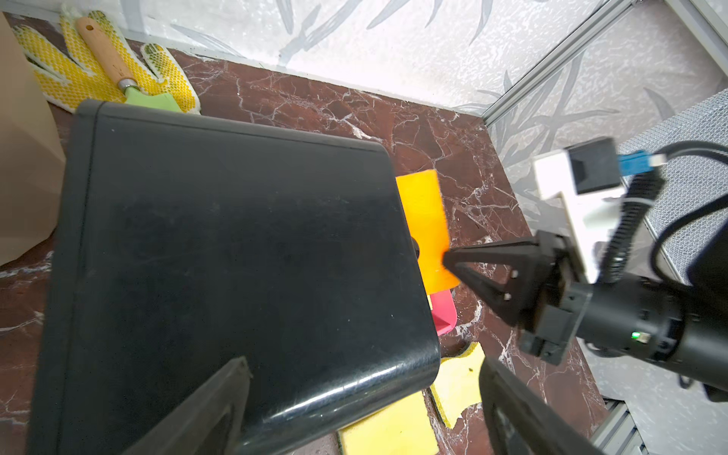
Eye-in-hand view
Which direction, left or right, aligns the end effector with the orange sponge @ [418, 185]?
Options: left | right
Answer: right
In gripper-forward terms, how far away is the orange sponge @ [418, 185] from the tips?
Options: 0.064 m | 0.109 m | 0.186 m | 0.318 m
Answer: 0.186 m
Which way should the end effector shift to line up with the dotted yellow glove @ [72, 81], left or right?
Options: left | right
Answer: left
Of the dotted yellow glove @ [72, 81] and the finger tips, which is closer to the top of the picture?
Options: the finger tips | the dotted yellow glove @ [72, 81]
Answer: the dotted yellow glove @ [72, 81]
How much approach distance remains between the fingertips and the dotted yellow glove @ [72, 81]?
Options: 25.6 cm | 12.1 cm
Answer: 25.6 cm
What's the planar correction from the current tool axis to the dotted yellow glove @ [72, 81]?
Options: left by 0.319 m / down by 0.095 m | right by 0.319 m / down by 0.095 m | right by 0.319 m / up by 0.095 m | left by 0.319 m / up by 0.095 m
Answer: left by 0.319 m / up by 0.095 m
